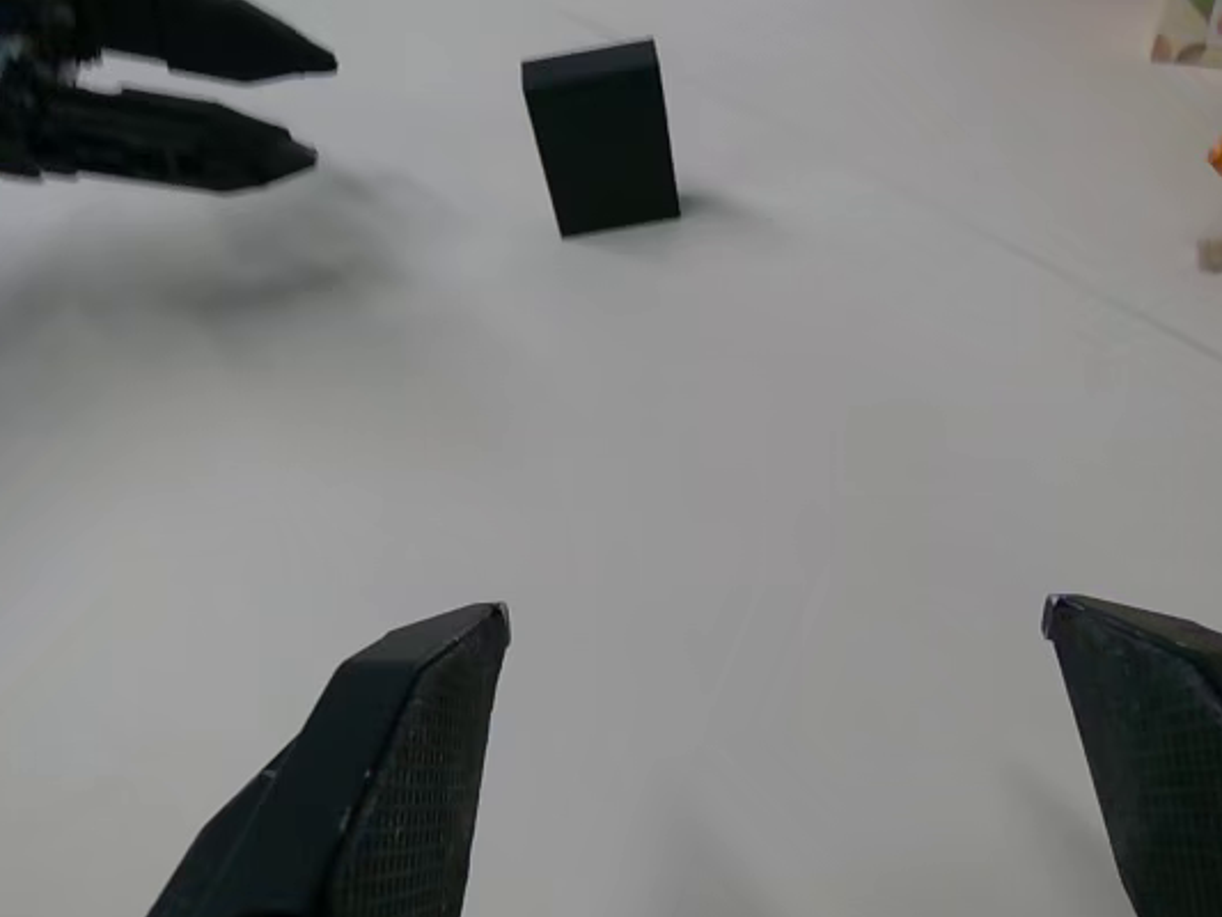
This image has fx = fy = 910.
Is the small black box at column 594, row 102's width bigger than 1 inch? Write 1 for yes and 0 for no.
1
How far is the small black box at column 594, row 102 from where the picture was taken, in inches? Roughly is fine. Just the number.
12
